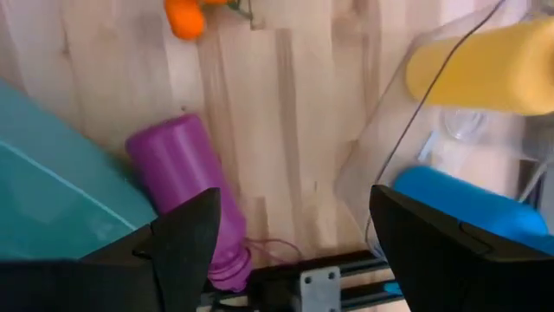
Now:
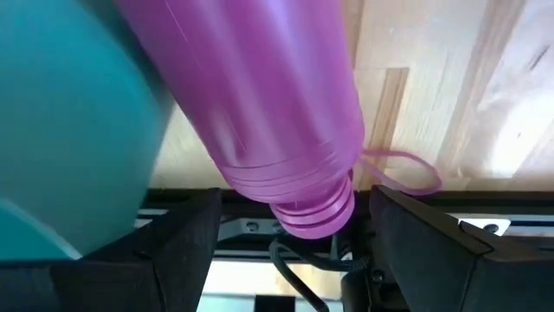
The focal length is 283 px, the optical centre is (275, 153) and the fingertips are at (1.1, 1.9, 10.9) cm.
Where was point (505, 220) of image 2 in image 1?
[337, 269]
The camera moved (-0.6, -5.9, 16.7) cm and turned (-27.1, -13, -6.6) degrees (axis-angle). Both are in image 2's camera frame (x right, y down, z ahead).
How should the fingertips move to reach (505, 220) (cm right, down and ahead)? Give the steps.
In image 1: (337, 269)
Lens distortion: small
Corrected for the turn = (337, 269) rotated by (27.1, 13, 6.6) degrees = (395, 142)
Shift in x = 395 - 505 = -110 px
Pixels from centre = 395 - 275 = 120 px
Depth = (focal length × move right - pixels from centre × move ahead) / shift = (283 × (-0.6) - 120 × 16.7) / (-110) = (-169.8 - 2004) / (-110) = -2173.8 / (-110) = 19.8 cm
Right of the camera ≈ 16.3 cm
Down from the camera ≈ 4.7 cm
Offset = (right, down, depth) - fingertips = (16.3, 4.7, 19.8) - (1.1, 1.9, 10.9) = (15.2, 2.8, 8.9) cm
Between the fingers? no
